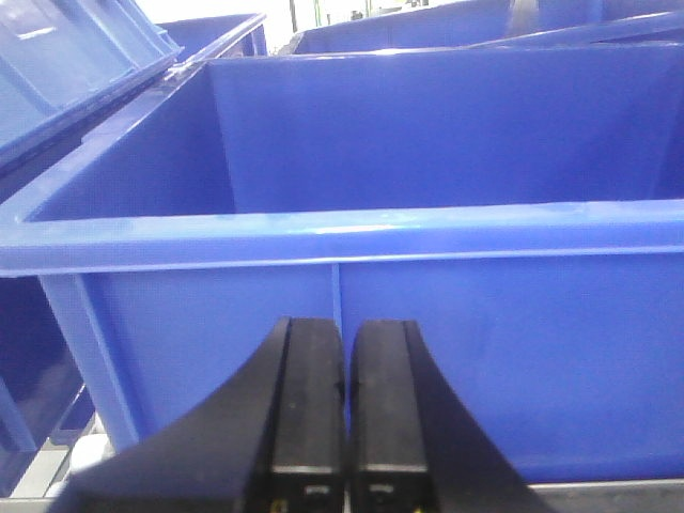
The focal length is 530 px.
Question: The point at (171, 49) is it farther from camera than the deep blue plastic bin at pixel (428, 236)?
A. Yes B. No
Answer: A

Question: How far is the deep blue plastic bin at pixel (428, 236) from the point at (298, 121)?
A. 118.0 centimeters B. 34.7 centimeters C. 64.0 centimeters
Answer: B

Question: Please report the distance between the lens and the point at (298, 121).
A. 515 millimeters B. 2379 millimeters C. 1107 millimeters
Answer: A

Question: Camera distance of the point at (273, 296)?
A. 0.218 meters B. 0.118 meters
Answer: A

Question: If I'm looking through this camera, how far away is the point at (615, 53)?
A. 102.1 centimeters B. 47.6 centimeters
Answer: B

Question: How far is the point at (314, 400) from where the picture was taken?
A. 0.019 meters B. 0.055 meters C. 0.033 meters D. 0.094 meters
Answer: D

